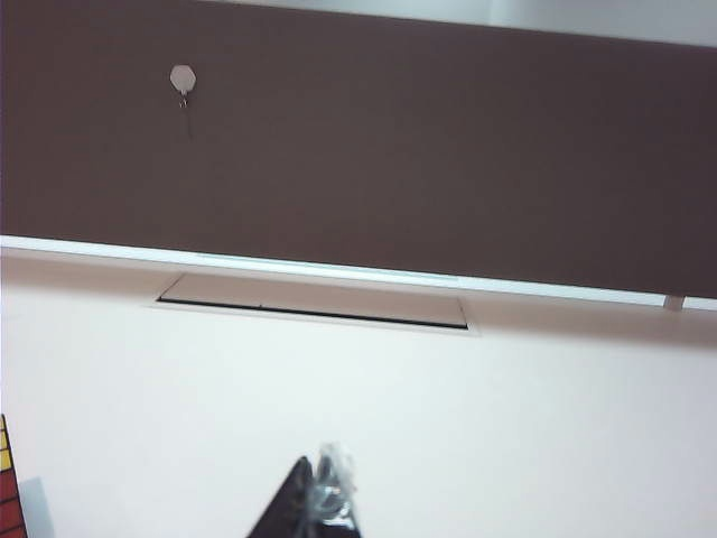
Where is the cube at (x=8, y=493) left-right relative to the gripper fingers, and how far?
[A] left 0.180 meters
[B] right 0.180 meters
A
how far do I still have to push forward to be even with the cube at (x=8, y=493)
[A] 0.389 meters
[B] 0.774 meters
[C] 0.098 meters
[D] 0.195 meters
C
